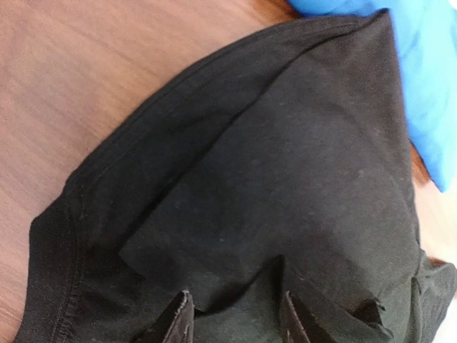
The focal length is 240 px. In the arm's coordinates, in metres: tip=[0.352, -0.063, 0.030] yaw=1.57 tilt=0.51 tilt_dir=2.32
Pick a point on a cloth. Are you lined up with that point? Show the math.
Cloth: at (253, 192)
Going straight down, the gripper lands at: (218, 278)
Error right in the picture ≈ 0.019 m
Error up in the picture ≈ 0.044 m
Picture right, in the arm's axes = (cos(yaw), sin(yaw)) = (cos(1.57), sin(1.57)) = (0.001, 1.000)
Picture up, in the arm's axes = (-sin(yaw), cos(yaw)) = (-1.000, 0.001)
Move = error right × picture right + error up × picture up = 0.019 × (0.001, 1.000) + 0.044 × (-1.000, 0.001) = (-0.044, 0.019) m
New position = tip + move = (0.352, -0.063) + (-0.044, 0.019) = (0.308, -0.044) m
Length of the move = √((-0.044)² + 0.019²) = 0.048 m
Lined up (within 0.02 m)? 0.048 ≥ 0.02, so no
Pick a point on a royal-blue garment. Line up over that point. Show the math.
Royal-blue garment: at (427, 128)
Going straight down, the gripper lands at: (218, 278)
Error right in the picture ≈ 0.158 m
Error up in the picture ≈ 0.087 m
Picture right, in the arm's axes = (cos(yaw), sin(yaw)) = (cos(1.57), sin(1.57)) = (0.001, 1.000)
Picture up, in the arm's axes = (-sin(yaw), cos(yaw)) = (-1.000, 0.001)
Move = error right × picture right + error up × picture up = 0.158 × (0.001, 1.000) + 0.087 × (-1.000, 0.001) = (-0.087, 0.158) m
New position = tip + move = (0.352, -0.063) + (-0.087, 0.158) = (0.265, 0.095) m
Length of the move = √((-0.087)² + 0.158²) = 0.180 m
Lined up before the move (within 0.02 m)? 0.180 ≥ 0.02, so no
